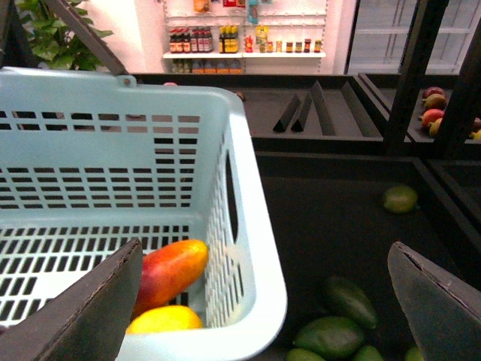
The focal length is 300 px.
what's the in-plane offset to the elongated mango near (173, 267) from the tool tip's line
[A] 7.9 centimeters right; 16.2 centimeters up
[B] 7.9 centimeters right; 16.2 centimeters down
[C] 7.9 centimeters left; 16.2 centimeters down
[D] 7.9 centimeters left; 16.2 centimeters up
[C]
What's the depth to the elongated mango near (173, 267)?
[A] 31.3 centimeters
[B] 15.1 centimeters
[A]
